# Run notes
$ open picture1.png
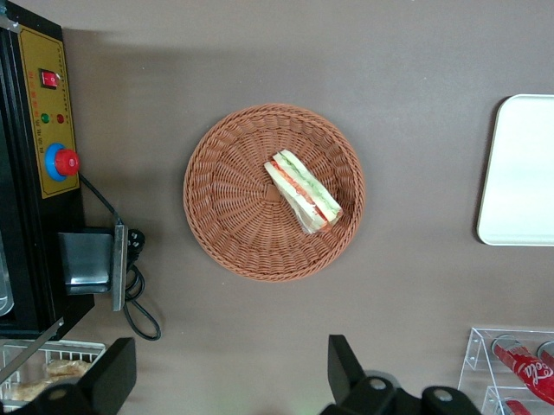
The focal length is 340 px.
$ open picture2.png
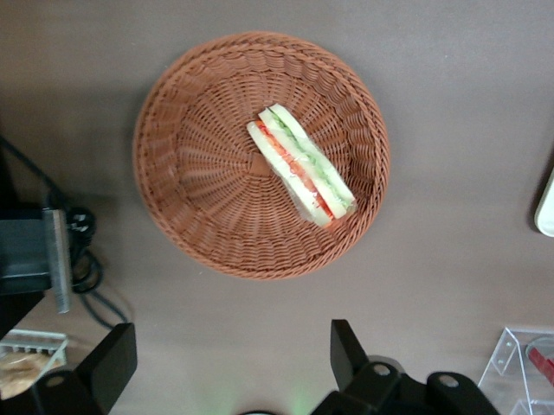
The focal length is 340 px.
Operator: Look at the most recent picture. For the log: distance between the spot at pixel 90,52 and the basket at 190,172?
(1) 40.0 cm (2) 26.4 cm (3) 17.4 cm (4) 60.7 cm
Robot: 3
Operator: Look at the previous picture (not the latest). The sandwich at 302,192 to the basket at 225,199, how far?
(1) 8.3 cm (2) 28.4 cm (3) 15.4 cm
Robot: 3
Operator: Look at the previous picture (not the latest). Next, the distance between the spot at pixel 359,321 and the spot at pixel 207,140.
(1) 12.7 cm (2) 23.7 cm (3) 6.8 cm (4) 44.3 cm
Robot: 4
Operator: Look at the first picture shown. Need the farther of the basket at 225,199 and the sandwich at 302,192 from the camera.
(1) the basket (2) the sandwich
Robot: 1
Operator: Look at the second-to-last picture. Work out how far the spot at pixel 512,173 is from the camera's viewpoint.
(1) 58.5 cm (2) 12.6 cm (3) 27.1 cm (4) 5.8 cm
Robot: 1
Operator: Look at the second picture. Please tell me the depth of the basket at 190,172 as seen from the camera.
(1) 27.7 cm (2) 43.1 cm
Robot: 2
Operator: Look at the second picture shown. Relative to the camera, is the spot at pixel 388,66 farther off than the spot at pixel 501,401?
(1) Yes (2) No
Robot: 2
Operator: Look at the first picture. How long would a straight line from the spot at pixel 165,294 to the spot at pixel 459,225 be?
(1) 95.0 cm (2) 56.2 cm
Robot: 2
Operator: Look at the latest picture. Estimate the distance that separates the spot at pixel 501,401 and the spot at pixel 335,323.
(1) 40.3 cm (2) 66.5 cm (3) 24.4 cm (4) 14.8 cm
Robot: 2
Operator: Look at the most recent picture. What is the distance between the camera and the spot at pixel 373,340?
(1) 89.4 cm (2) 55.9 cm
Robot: 2
